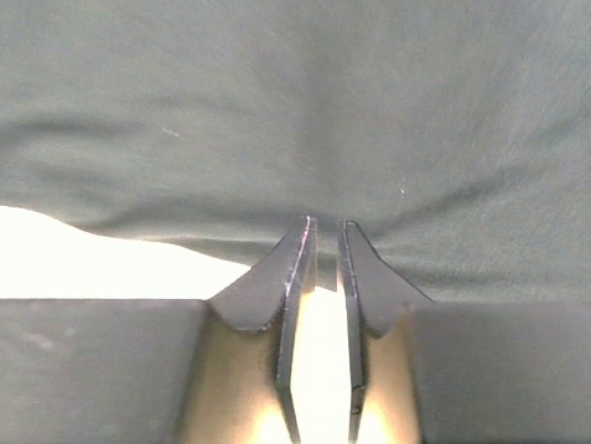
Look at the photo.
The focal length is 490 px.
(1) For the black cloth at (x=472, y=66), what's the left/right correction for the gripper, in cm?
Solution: The sideways correction needed to align the end effector with the black cloth is 5.4 cm right.
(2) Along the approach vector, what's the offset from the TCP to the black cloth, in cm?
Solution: Counting only the direction the gripper points, the black cloth is ahead of the jaw tips by 6.2 cm.
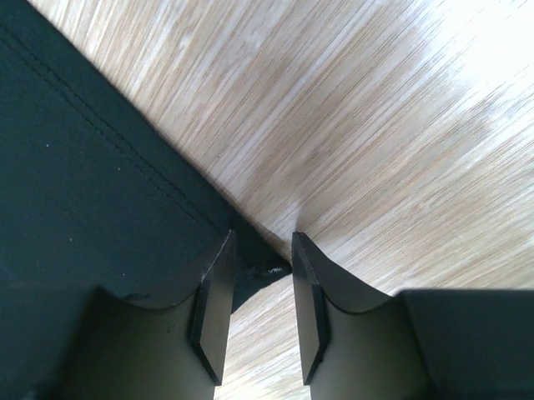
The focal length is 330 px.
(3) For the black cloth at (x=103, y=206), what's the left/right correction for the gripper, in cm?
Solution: The sideways correction needed to align the end effector with the black cloth is 8.4 cm left.
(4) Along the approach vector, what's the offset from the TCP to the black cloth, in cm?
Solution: Counting only the direction the gripper points, the black cloth is ahead of the jaw tips by 2.4 cm.
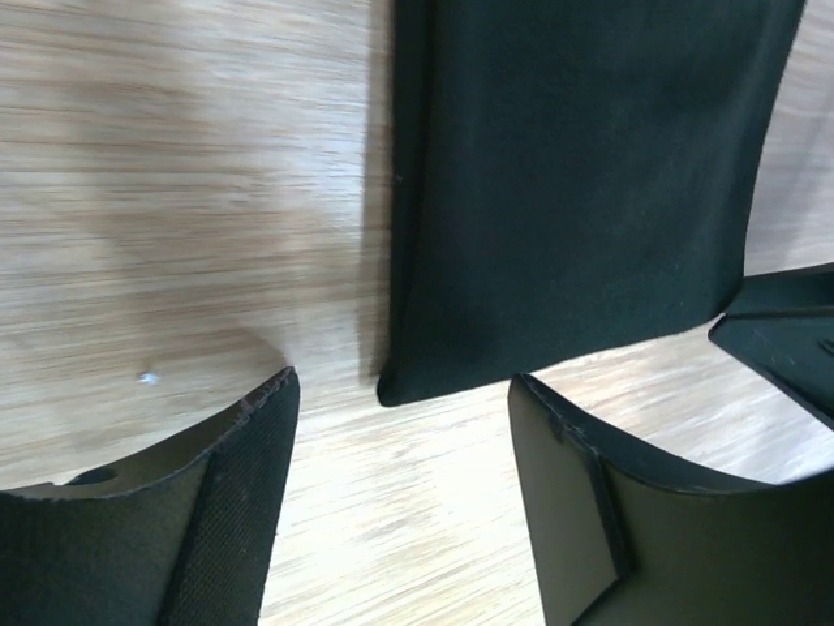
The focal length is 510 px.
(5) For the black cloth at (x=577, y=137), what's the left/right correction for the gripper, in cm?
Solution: The sideways correction needed to align the end effector with the black cloth at (x=577, y=137) is 5.2 cm right.
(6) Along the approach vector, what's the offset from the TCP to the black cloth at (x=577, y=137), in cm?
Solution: Counting only the direction the gripper points, the black cloth at (x=577, y=137) is ahead of the jaw tips by 5.8 cm.
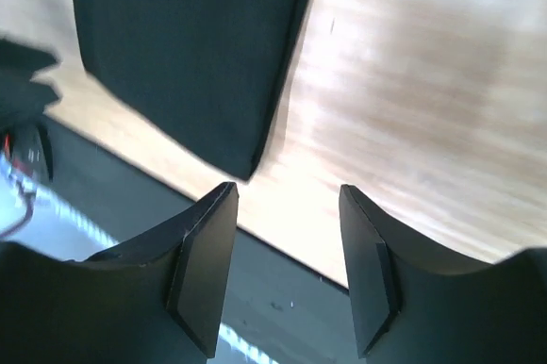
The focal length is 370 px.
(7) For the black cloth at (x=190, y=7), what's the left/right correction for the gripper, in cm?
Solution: The sideways correction needed to align the end effector with the black cloth at (x=190, y=7) is 5.6 cm left.
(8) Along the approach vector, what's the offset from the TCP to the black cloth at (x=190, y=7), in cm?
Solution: Counting only the direction the gripper points, the black cloth at (x=190, y=7) is ahead of the jaw tips by 11.2 cm.
